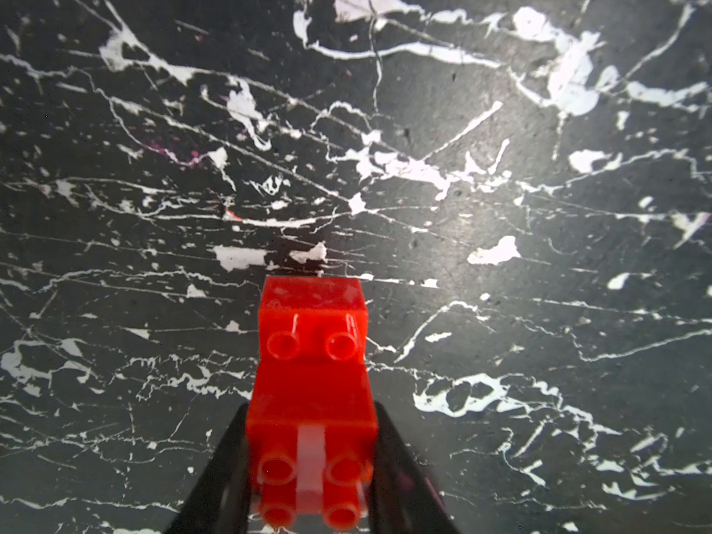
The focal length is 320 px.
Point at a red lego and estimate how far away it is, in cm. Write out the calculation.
Position in the image: (311, 424)
Endpoints: (252, 399), (373, 405)
Size in pixels = √((373 − 252)² + (405 − 399)²) = 121 px
True size ≈ 2.9 cm
Depth = focal length × true size / size in pixels = 320 × 2.9 / 121 = 7.7 cm
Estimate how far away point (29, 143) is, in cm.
10.9
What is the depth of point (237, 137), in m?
0.108
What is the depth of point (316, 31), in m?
0.097
